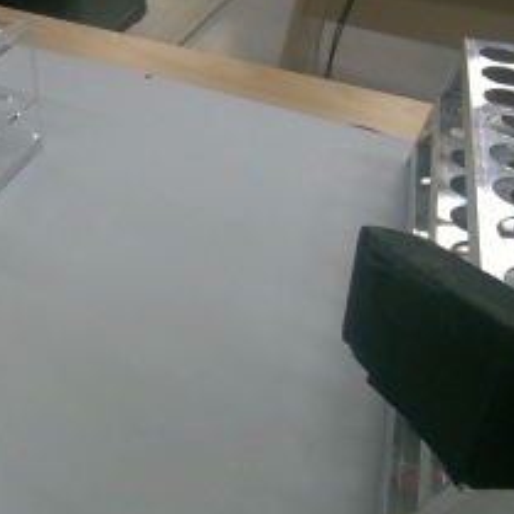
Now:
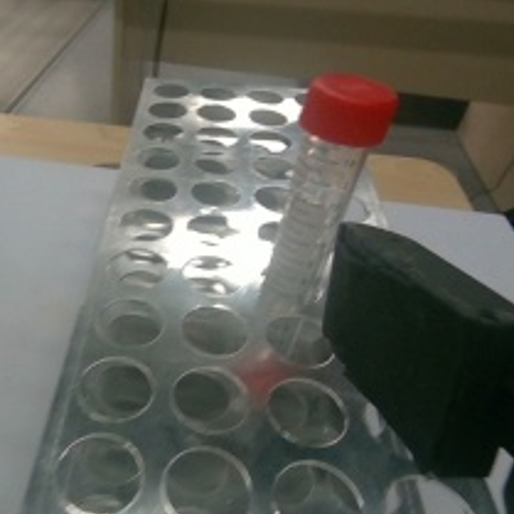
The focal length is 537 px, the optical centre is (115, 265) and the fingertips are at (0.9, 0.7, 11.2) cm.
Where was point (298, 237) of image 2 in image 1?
out of view
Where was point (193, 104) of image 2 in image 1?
out of view
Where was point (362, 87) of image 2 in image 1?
out of view
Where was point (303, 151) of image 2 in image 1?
out of view
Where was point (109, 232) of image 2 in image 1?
[481, 196]
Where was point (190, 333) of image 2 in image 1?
out of view
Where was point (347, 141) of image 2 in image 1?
out of view
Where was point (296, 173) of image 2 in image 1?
out of view
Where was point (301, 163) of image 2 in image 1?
out of view
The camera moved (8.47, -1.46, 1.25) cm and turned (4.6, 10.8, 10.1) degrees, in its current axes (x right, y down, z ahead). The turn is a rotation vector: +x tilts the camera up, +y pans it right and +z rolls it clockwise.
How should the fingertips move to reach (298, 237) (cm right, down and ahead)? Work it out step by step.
Match in image 1: out of view, so can't triangulate
Depth ≈ 15.0 cm
Right of the camera = (x − centre x) × depth ÷ focal length = (298 − 115) × 15.0 ÷ 537 = 5.1 cm
Down from the camera = (y − centre y) × depth ÷ focal length = (237 − 265) × 15.0 ÷ 537 = -0.8 cm
From the fingertips = (right, down, depth) − fingertips = (5.1, -0.8, 15.0) − (0.9, 0.7, 11.2) = (4.2, -1.5, 3.8) cm
Between the fingers? no
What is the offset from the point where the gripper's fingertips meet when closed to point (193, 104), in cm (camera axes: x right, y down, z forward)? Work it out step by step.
Match in image 1: out of view, so can't triangulate
Depth ≈ 26.4 cm
Right of the camera = (x − centre x) × depth ÷ focal length = (193 − 115) × 26.4 ÷ 537 = 3.8 cm
Down from the camera = (y − centre y) × depth ÷ focal length = (104 − 265) × 26.4 ÷ 537 = -7.9 cm
From the fingertips = (right, down, depth) − fingertips = (3.8, -7.9, 26.4) − (0.9, 0.7, 11.2) = (2.9, -8.6, 15.2) cm
Between the fingers? no
